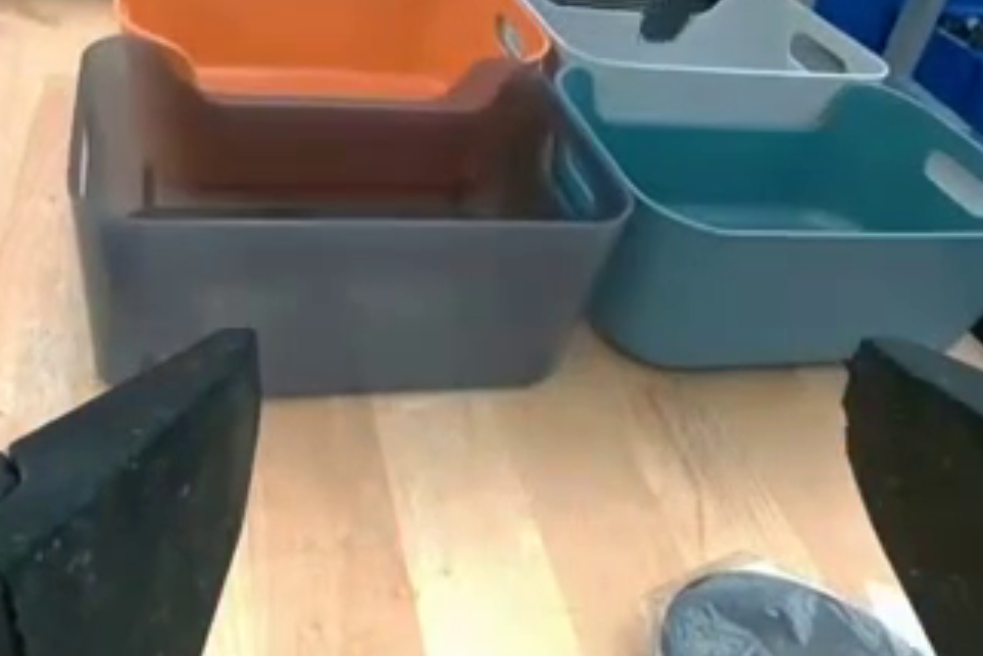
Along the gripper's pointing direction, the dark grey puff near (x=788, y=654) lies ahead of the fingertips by 12cm.
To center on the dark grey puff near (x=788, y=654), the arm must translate right.
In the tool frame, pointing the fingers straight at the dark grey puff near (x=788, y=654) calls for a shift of 9cm right and 17cm down.
